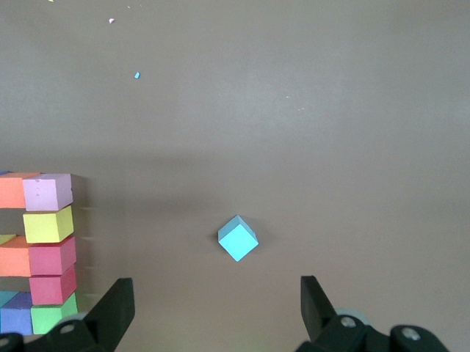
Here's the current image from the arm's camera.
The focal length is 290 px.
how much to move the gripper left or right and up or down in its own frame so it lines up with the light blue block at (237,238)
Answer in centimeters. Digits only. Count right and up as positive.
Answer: [2, -11]
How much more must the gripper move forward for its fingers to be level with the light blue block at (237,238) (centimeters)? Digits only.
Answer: 40
